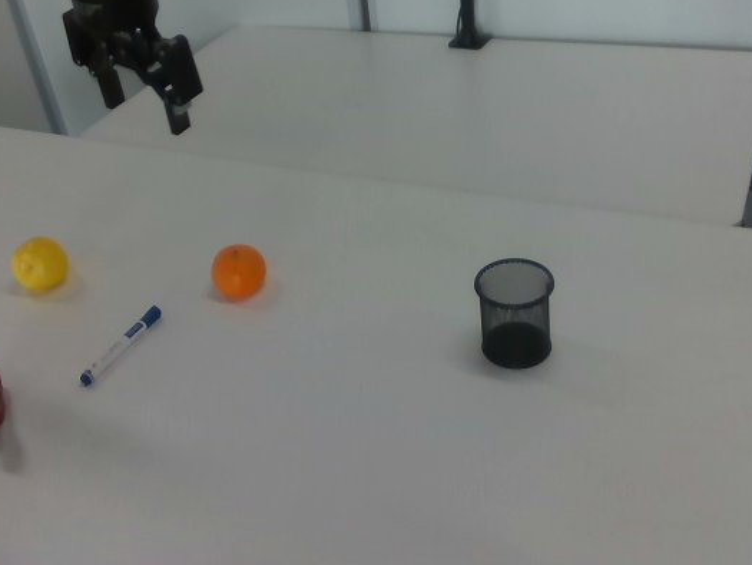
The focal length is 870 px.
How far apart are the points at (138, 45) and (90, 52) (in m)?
0.106
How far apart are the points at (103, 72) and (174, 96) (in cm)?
10.9
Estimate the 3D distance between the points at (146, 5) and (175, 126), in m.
0.122
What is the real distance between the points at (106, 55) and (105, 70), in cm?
4.7
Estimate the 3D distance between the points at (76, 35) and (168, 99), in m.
0.119
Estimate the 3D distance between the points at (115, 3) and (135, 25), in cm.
2.7
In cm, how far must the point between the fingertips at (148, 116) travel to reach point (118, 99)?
4.4
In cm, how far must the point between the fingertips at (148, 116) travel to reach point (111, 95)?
4.7
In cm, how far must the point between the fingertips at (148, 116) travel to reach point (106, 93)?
4.9
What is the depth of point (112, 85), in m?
0.886
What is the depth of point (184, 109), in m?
0.838
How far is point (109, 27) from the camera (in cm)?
77.3
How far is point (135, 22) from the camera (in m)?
0.778
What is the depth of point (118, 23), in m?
0.772
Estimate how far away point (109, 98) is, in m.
0.888
